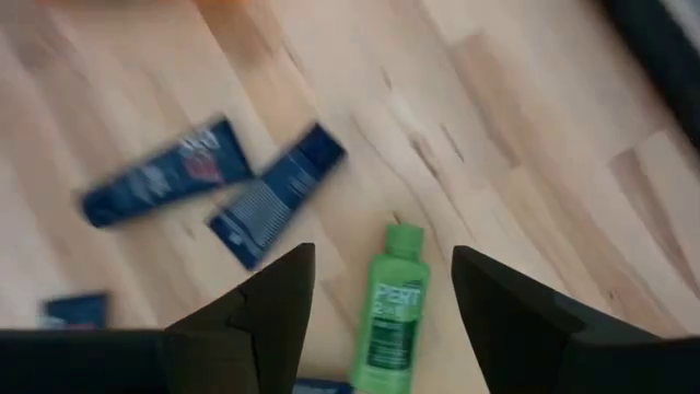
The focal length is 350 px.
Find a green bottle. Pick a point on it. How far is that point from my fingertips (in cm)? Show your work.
Where the fingertips would meet: at (384, 258), depth ≈ 10.9 cm
Green bottle: at (385, 327), depth ≈ 20.4 cm
Ahead = object depth − fingertip depth = 20.4 − 10.9 = 9.5 cm
Right of the fingertips ≈ 1.0 cm
Down from the fingertips ≈ 5.7 cm
Distance = √(ahead² + right² + down²) = √(9.5² + 1.0² + 5.7²) = 11.1 cm
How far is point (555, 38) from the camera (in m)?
0.230
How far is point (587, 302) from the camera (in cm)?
22.2
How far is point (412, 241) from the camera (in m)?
0.210
